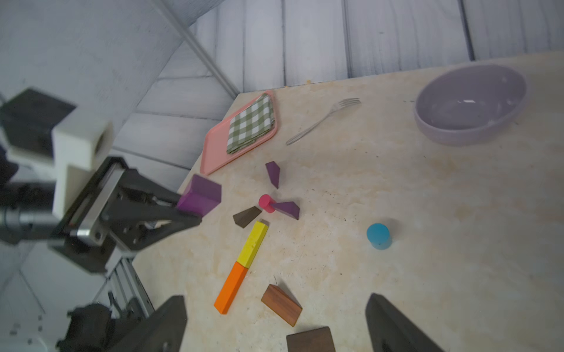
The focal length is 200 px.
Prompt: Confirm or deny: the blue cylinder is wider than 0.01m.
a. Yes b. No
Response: a

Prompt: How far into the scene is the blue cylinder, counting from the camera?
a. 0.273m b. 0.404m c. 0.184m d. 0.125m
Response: a

